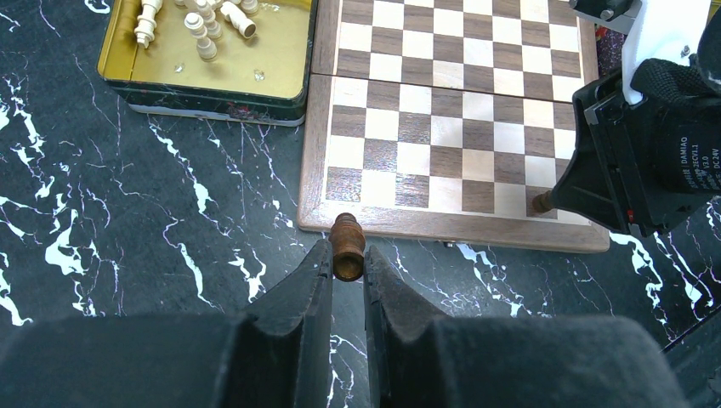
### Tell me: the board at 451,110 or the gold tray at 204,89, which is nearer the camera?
gold tray

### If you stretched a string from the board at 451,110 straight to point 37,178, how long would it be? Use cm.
38.1

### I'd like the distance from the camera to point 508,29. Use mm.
371

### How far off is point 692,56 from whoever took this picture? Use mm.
202

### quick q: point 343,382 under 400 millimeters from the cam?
yes

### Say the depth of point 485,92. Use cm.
35.4

